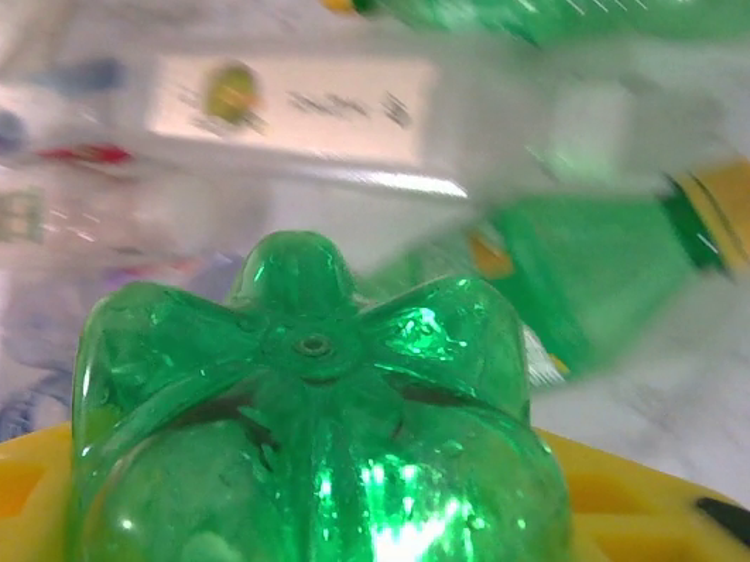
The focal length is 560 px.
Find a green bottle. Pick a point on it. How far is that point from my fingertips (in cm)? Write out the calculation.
Where the fingertips would meet: pixel (301, 442), depth ≈ 9.3 cm
Green bottle: pixel (585, 266), depth ≈ 15.3 cm
Ahead = object depth - fingertip depth = 15.3 - 9.3 = 6.0 cm
Right of the fingertips ≈ 7.9 cm
Down from the fingertips ≈ -2.5 cm
Straight-line distance = sqrt(ahead^2 + right^2 + down^2) = sqrt(6.0^2 + 7.9^2 + (-2.5)^2) = 10.2 cm
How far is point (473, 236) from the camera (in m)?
0.169
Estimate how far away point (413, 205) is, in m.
0.237
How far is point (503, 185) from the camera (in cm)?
17.3
